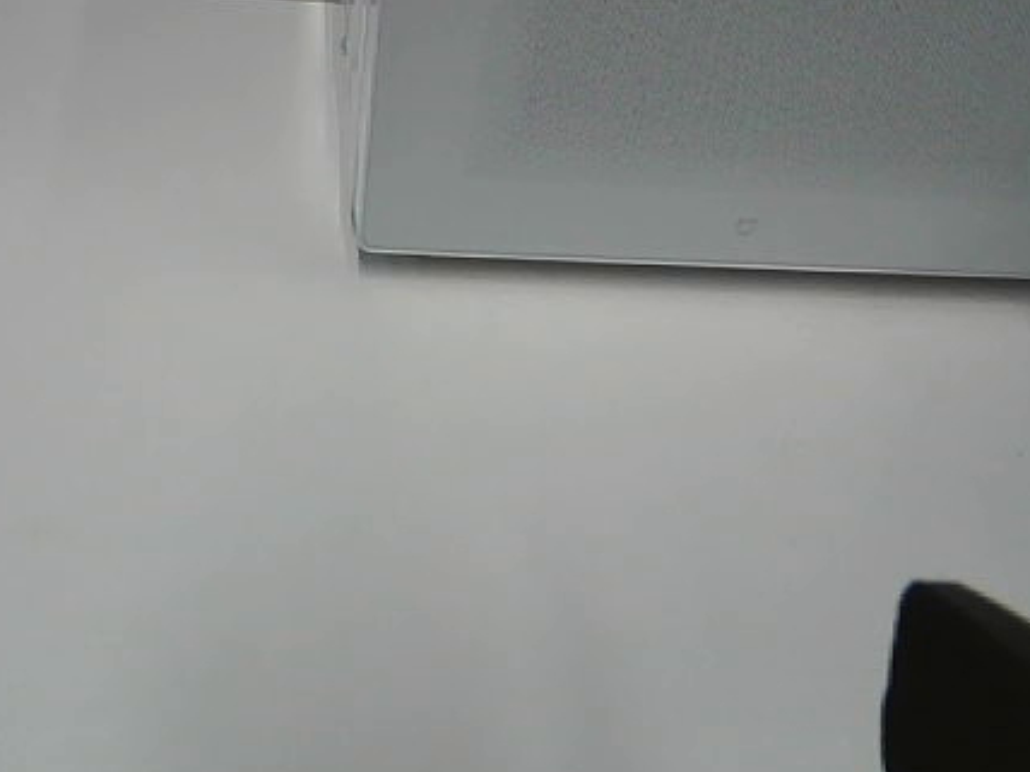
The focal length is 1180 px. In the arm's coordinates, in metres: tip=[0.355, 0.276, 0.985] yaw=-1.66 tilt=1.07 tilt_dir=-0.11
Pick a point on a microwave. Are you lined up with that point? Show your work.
Microwave: at (807, 56)
Spot straight below the gripper: below the picture
Gap right in the picture ≈ 0.157 m
Gap up in the picture ≈ 0.334 m
Picture right, in the arm's axes = (cos(yaw), sin(yaw)) = (cos(-1.66), sin(-1.66)) = (-0.089, -0.996)
Picture up, in the arm's axes = (-sin(yaw), cos(yaw)) = (0.996, -0.089)
Move = gap right × picture right + gap up × picture up = 0.157 × (-0.089, -0.996) + 0.334 × (0.996, -0.089) = (0.319, -0.186) m
Target = tip + move = (0.355, 0.276) + (0.319, -0.186) = (0.674, 0.090) m
Distance to move = √(0.319² + (-0.186)²) = 0.369 m
Lined up (within 0.02 m)? 0.369 ≥ 0.02, so no
